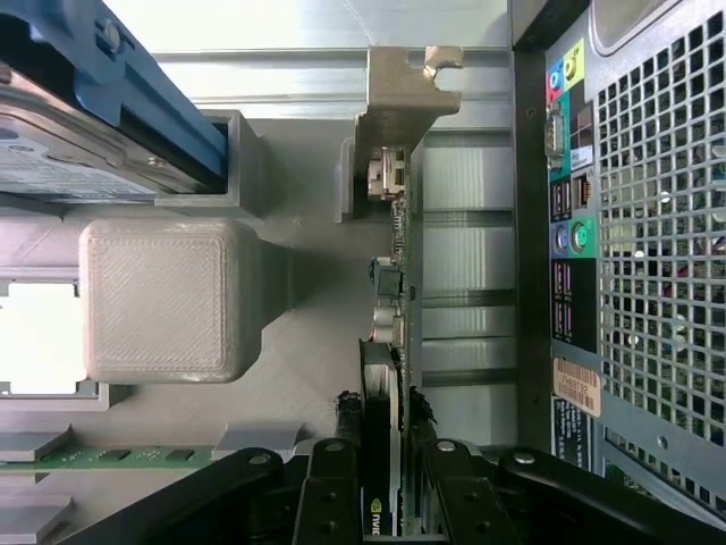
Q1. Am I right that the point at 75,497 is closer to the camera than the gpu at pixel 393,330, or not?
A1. no

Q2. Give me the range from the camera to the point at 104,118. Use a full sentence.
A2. Seen from the camera, the point at 104,118 lies at a depth of 9.2 cm.

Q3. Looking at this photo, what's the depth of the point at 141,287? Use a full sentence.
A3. The estimated depth of the point at 141,287 from the camera is 7.4 cm.

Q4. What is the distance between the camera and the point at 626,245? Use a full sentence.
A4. Measured from the camera, the point at 626,245 is 15.1 cm away.

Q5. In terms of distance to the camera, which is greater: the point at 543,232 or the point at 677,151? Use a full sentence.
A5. Of the point at 543,232 and the point at 677,151, the one with the larger depth is the point at 543,232.

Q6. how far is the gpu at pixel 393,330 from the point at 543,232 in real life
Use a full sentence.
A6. The Euclidean distance from the point at 543,232 to the gpu at pixel 393,330 measures 9.7 cm.

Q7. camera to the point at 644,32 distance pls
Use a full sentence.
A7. The point at 644,32 is at a depth of 13.9 cm.

